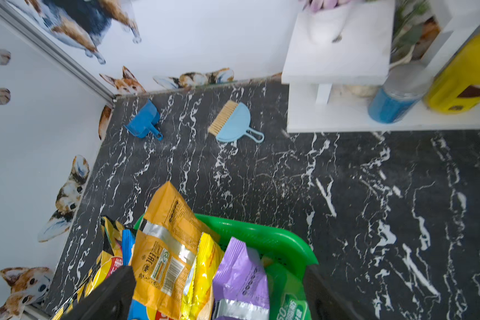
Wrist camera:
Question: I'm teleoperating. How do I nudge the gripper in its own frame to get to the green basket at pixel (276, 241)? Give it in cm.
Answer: The gripper should go 9.8 cm right, 16.7 cm down and 17.8 cm forward.

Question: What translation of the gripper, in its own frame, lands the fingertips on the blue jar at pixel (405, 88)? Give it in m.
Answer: In the tool frame, the offset from the fingertips to the blue jar at pixel (405, 88) is 0.315 m right, 0.061 m up and 0.281 m forward.

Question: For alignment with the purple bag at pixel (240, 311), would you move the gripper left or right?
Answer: Pretty sure it's right.

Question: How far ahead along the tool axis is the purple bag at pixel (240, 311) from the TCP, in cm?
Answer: 6.2 cm.

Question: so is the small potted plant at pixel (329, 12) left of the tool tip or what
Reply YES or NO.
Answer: NO

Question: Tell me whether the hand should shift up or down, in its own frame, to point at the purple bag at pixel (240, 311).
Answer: In the gripper's frame, the vertical direction toward the purple bag at pixel (240, 311) is down.

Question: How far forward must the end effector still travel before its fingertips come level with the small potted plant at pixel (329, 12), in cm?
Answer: Roughly 27.0 cm.

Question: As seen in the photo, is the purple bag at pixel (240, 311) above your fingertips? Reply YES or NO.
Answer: NO.

